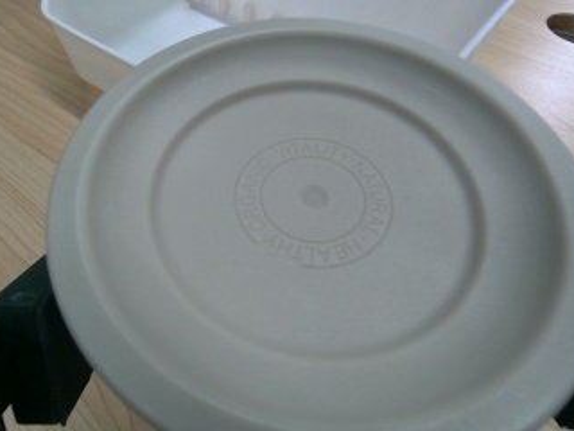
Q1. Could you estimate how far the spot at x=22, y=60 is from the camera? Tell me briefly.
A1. 26.3cm, roughly.

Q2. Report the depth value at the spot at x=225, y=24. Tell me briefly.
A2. Its depth is about 29.9cm.

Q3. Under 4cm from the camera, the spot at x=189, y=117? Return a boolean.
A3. False

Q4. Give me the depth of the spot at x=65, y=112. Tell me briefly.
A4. Approximately 23.7cm.

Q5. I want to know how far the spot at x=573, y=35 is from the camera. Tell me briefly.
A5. 34.1cm, roughly.

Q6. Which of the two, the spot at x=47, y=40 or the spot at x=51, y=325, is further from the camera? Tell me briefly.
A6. The spot at x=47, y=40 is deeper.

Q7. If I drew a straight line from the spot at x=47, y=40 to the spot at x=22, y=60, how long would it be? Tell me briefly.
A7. Roughly 2.7cm in a straight line.

